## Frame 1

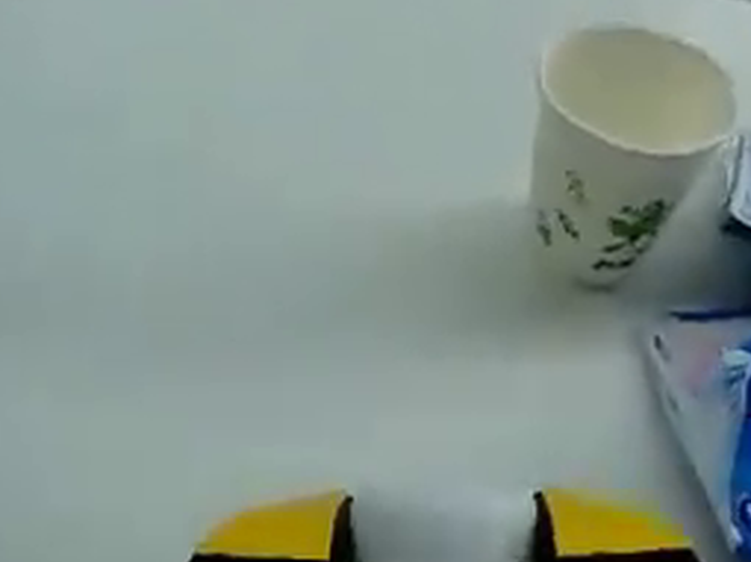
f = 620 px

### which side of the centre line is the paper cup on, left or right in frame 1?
right

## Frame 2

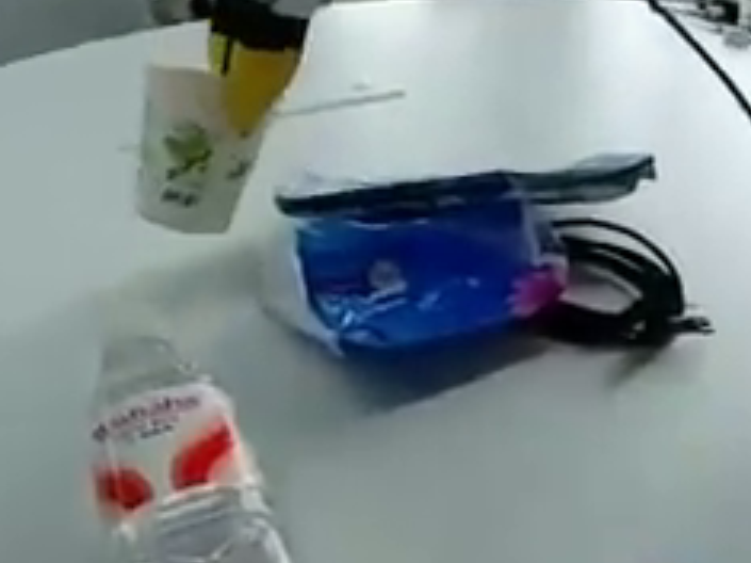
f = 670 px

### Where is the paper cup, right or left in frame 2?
left

